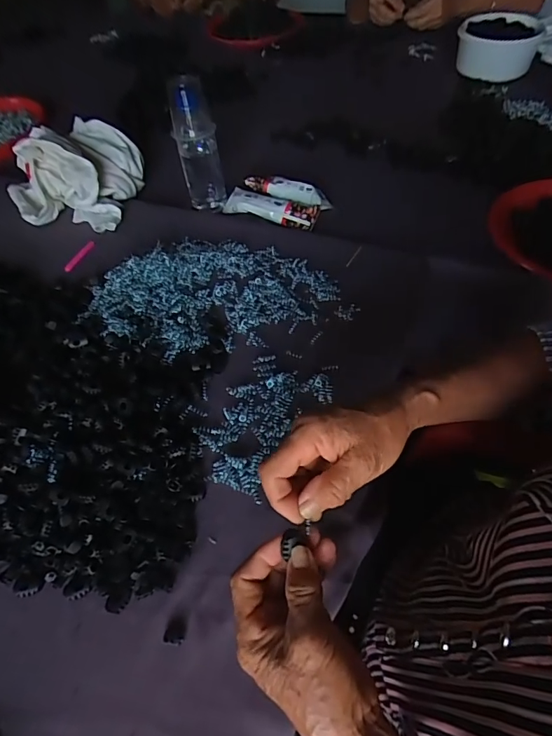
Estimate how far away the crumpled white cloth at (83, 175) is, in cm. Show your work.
Edge pixels: (8, 186), (144, 186)
Actual span ~ 21.4 cm
Span in the image = 144 - 8 = 136 px
Focal length ~ 440 px
Depth = focal length * actual span / span in the image = 440 * 21.4 / 136 = 69.2 cm
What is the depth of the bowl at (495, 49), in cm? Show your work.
Edge pixels: (458, 38), (544, 38)
Actual span ~ 17.3 cm
Span in the image = 544 - 458 = 86 px
Depth = focal length * actual span / span in the image = 440 * 17.3 / 86 = 88.5 cm
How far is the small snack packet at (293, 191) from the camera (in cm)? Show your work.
Edge pixels: (244, 181), (330, 204)
Actual span ~ 14.2 cm
Span in the image = sqrt((330 - 244)**2 + (204 - 181)**2) = 89 px
Depth = focal length * actual span / span in the image = 440 * 14.2 / 89 = 70.2 cm
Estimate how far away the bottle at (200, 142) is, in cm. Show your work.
Edge pixels: (185, 74), (208, 210)
Actual span ~ 20.4 cm
Span in the image = sqrt((208 - 185)**2 + (210 - 74)**2) = 138 px
Depth = focal length * actual span / span in the image = 440 * 20.4 / 138 = 65.0 cm
